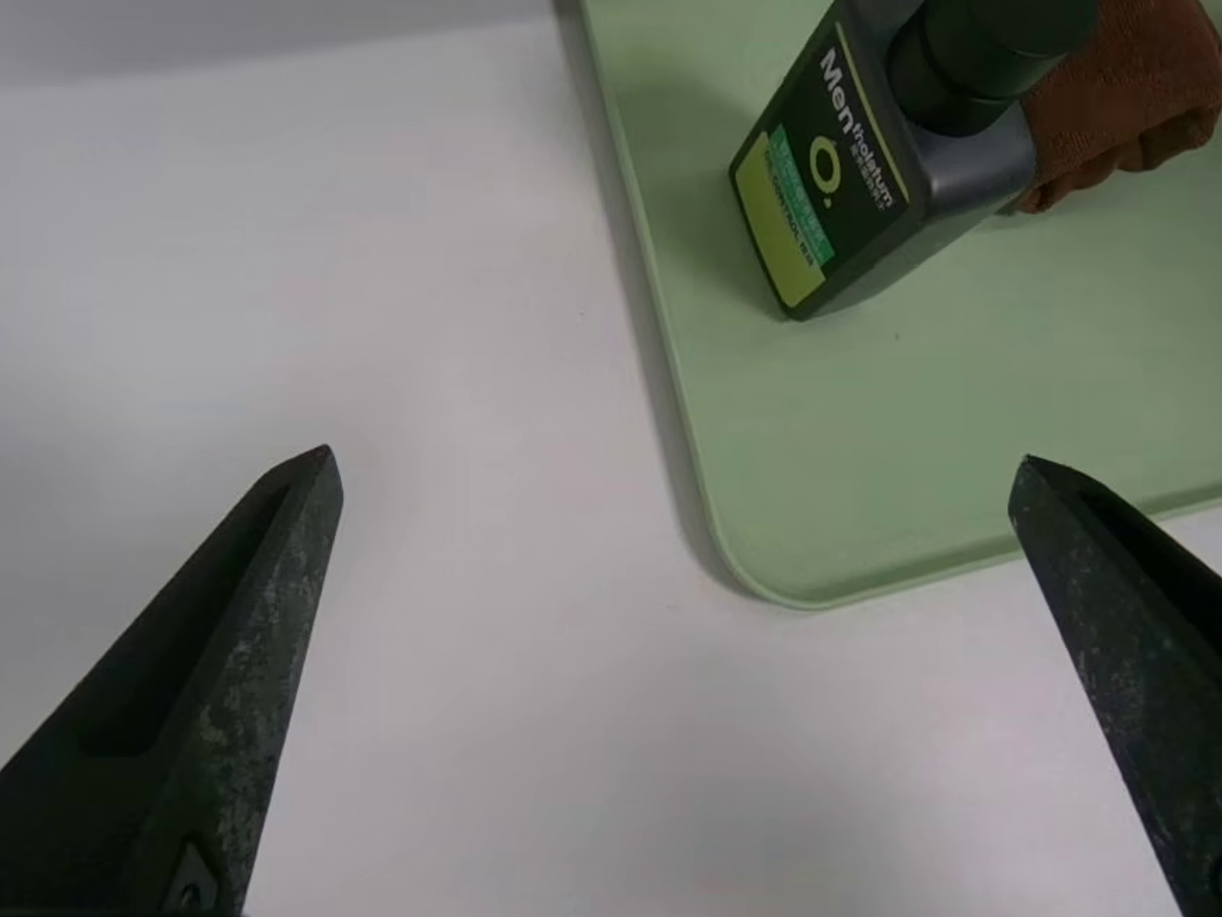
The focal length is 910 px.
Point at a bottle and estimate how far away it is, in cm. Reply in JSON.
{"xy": [887, 156], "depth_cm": 22.7}
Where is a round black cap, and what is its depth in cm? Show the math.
Pixel: (980, 44)
Edge pixels: (889, 66), (1054, 66)
Apparent span = 1054 - 889 = 165 px
Physical span: about 3.8 cm
Distance = focal length * physical span / apparent span = 910 * 3.8 / 165 = 21.0 cm
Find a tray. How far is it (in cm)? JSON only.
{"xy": [1074, 342], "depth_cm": 33.7}
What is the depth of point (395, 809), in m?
0.282
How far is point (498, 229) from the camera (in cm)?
30.9
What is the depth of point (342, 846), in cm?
27.9
